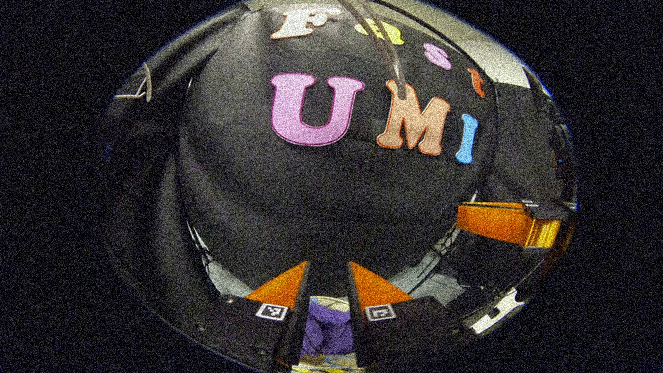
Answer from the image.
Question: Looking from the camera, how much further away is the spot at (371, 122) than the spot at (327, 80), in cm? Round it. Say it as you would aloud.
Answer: Eight centimetres

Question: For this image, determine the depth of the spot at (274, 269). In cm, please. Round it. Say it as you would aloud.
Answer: Sixty-six centimetres

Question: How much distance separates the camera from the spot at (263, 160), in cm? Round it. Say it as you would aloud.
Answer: Forty-eight centimetres

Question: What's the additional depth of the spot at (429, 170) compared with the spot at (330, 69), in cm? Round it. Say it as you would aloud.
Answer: Nineteen centimetres

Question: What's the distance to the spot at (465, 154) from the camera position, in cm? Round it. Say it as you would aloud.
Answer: Fifty-six centimetres

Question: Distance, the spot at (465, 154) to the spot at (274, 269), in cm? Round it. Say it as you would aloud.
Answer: One hundred seven centimetres

